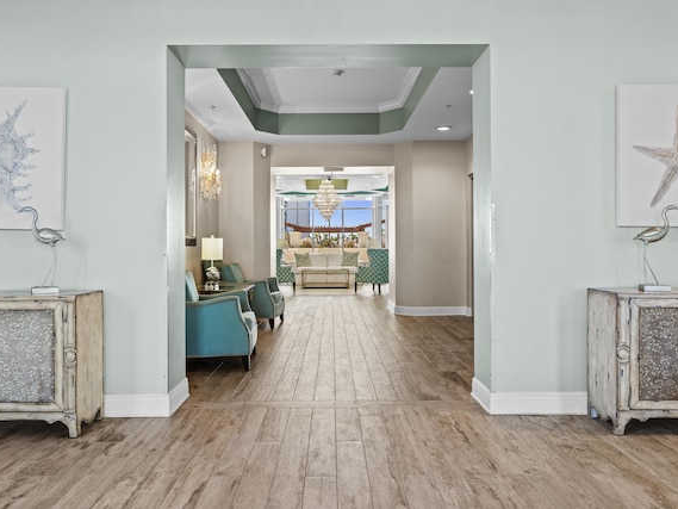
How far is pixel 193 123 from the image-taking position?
6323mm

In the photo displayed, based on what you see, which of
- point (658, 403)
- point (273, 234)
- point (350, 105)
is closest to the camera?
point (658, 403)

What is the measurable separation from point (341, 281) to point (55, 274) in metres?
9.59

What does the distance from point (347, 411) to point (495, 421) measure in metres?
0.87

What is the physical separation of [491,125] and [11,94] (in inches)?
112

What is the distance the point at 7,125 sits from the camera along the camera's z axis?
10.4ft

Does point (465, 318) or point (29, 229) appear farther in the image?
point (465, 318)

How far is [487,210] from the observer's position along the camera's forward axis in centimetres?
341

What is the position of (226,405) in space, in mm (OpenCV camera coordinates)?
(-709, 957, 3445)

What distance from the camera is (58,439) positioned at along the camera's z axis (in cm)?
284

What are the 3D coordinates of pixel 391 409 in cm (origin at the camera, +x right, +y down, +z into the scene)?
(32, 95, 336)

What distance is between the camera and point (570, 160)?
3.31 meters

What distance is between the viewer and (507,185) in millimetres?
3308

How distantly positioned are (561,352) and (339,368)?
5.98ft

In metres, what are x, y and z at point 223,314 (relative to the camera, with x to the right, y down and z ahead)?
(-0.94, 0.48, 4.41)

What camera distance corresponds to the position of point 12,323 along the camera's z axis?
2830mm

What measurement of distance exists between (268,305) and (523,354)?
3839 millimetres

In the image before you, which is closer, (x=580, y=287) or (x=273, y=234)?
(x=580, y=287)

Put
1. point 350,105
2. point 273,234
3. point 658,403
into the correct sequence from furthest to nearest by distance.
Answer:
point 273,234, point 350,105, point 658,403

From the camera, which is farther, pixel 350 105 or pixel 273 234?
pixel 273 234

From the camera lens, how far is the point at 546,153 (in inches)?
130

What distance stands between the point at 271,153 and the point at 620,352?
247 inches

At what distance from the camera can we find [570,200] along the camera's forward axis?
3304 millimetres
